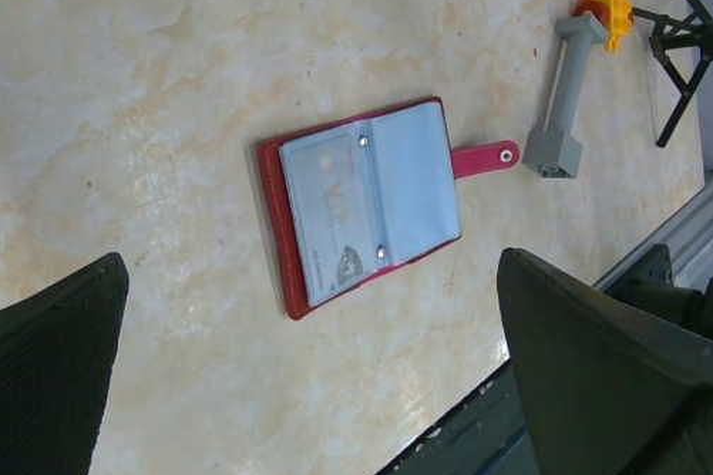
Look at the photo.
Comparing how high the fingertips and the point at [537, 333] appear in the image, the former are higher.
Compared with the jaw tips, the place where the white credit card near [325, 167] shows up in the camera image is higher.
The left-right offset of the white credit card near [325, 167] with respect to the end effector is 0.5 cm to the right.
